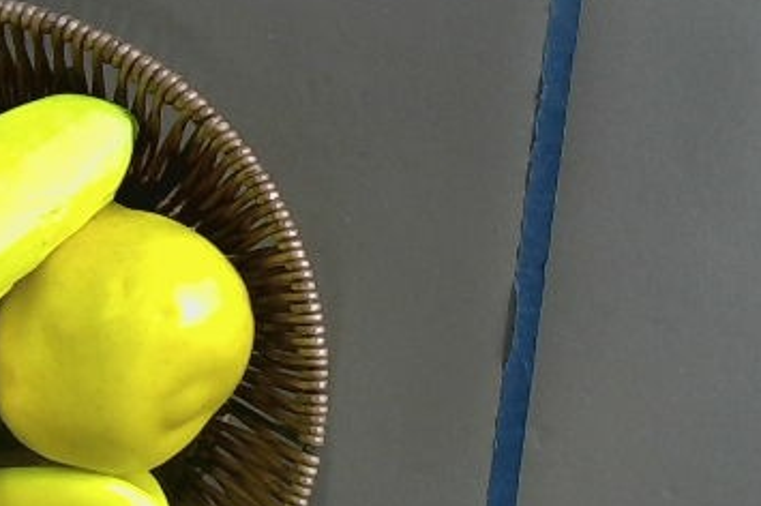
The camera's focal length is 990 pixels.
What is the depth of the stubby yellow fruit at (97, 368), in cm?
27.8
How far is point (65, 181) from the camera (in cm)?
26.5
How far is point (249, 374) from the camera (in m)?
0.322
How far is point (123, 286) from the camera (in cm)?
27.3
